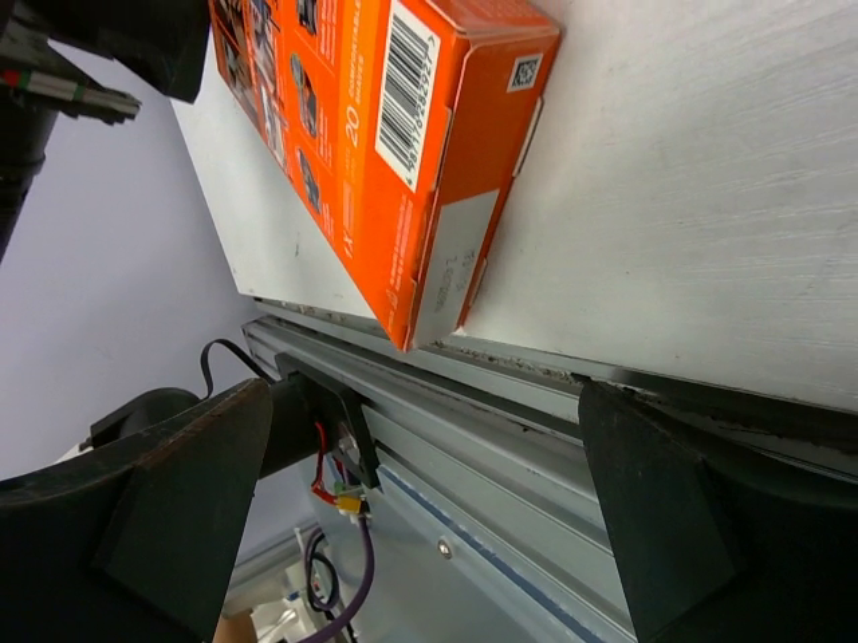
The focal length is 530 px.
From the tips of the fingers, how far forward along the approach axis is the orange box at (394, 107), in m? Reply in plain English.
Still 0.025 metres.
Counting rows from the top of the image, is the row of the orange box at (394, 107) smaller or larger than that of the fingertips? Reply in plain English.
The row number is smaller for the orange box at (394, 107).
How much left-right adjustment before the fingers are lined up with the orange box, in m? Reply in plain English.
Should be 0.004 metres left.
